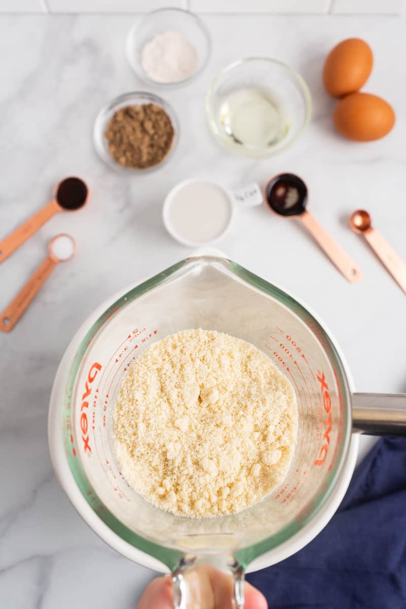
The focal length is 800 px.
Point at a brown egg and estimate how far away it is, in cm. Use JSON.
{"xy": [363, 116], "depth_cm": 69.2}
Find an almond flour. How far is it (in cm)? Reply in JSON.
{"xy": [204, 424], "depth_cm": 56.3}
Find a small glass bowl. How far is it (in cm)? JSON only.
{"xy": [269, 84], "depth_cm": 73.6}
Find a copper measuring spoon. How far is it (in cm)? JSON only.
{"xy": [295, 205], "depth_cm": 70.5}
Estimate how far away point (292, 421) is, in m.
0.57
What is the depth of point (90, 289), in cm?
69.8
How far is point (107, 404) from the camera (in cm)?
58.2
